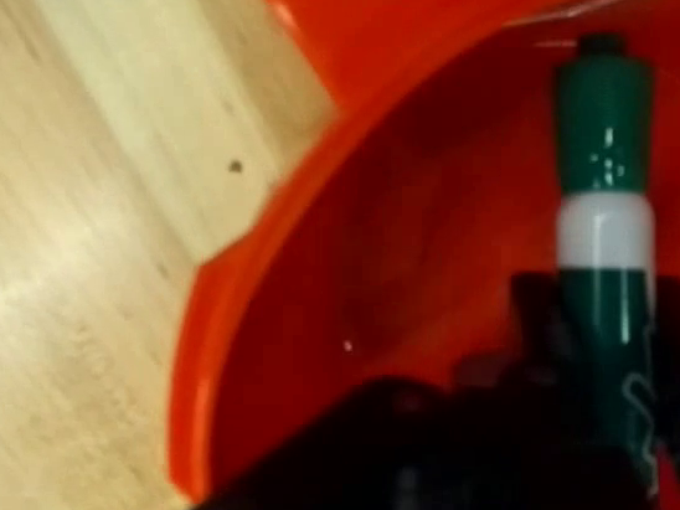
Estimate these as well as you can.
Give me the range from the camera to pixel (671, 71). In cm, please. 17.9cm
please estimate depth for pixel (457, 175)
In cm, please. 18.9cm
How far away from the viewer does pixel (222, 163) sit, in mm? 190mm
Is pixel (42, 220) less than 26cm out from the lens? yes
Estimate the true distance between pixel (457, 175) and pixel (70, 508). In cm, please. 11.6cm
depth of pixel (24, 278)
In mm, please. 196mm
